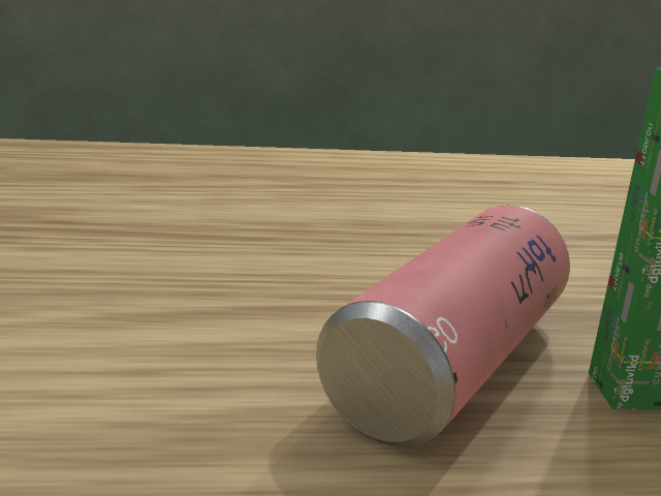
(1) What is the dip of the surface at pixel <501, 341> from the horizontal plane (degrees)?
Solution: 82
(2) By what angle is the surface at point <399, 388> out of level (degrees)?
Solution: 90
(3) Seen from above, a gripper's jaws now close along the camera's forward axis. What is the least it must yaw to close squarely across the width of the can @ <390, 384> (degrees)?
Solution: 57
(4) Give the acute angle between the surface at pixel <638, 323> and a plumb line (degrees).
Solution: 0
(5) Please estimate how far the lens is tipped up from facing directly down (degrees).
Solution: 67
